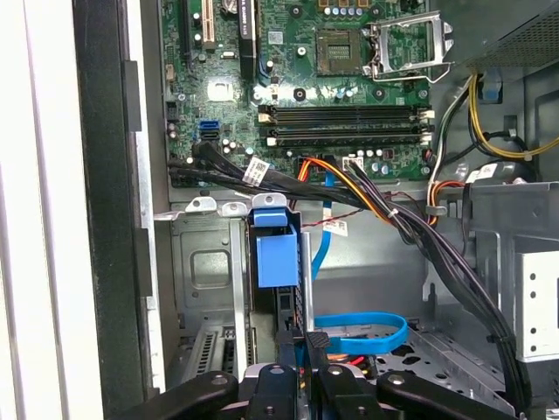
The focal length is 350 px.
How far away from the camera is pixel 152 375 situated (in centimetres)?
16.4

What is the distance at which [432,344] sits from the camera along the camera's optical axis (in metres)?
0.311

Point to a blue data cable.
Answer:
[376, 345]

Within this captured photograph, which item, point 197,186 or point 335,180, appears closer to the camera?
point 335,180

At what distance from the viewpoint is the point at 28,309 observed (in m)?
0.318

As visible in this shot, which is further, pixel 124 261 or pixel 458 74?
pixel 458 74

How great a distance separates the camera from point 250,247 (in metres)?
0.179

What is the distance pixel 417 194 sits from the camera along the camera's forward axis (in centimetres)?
34.0

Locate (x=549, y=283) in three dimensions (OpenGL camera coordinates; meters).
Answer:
(0.150, -0.038, -0.189)

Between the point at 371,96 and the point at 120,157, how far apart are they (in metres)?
0.247

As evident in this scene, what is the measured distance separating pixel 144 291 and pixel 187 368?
0.119m

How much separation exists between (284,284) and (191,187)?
0.172m

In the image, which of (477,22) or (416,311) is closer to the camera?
(477,22)

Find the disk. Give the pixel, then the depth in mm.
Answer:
(275, 254), 178 mm

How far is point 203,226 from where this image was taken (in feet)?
1.064

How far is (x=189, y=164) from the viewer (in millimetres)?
299

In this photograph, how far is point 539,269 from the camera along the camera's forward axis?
188 mm

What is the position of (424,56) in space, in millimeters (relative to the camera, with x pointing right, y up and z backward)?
(138, 150, -324)

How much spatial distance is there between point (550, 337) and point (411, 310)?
16.7cm
